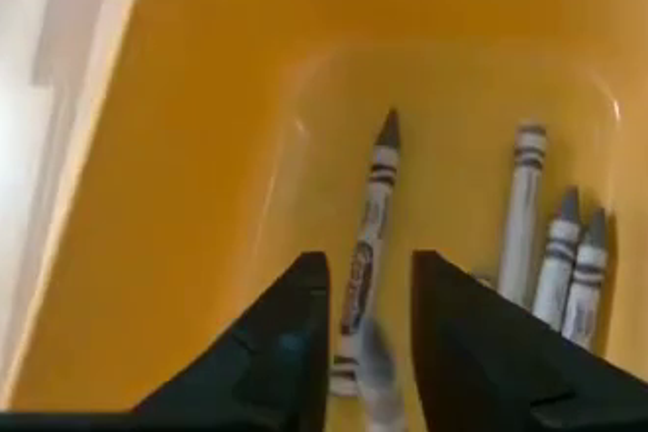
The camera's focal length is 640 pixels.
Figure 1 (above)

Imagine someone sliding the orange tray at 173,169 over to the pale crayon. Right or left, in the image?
right
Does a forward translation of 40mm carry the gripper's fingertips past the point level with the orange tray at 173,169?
nope
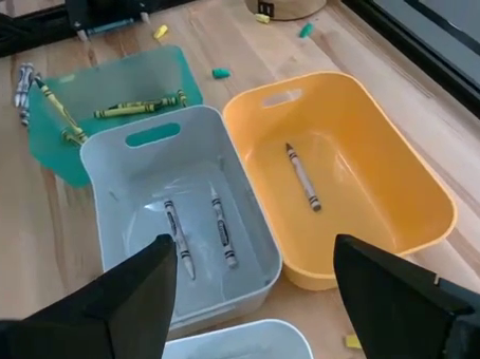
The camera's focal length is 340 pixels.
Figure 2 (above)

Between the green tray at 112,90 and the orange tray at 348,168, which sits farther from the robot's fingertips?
the green tray
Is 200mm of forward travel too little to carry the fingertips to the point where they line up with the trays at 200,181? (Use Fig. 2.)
yep
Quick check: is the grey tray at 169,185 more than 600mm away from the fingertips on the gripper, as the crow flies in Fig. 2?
nope
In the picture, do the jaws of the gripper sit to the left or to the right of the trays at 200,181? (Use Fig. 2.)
right
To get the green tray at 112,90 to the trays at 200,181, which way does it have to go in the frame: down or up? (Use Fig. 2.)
down
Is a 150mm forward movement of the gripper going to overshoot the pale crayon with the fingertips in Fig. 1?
yep
